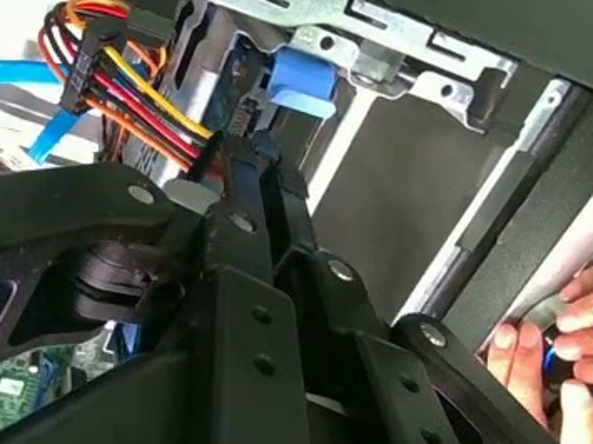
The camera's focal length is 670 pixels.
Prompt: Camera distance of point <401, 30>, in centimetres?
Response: I'd estimate 15 cm.

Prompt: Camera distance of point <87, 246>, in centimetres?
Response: I'd estimate 10 cm.

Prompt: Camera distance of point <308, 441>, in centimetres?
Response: I'd estimate 7 cm.

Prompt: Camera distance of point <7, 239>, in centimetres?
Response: I'd estimate 8 cm.

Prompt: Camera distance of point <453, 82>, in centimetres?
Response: I'd estimate 17 cm.

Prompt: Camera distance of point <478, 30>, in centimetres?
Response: I'd estimate 15 cm.

